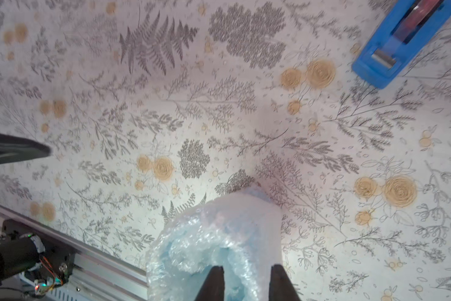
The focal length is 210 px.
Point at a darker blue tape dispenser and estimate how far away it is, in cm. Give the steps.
Location: (429, 2)
Edges: (392, 9), (428, 40)
Apparent size = sqrt((428 - 392)^2 + (40 - 9)^2) = 48 px
Actual size ≈ 5.2 cm
Depth = focal length * actual size / apparent size = 210 * 5.2 / 48 = 22.8 cm
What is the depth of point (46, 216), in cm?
42.7
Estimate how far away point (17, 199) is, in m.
0.446
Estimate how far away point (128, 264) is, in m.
0.382
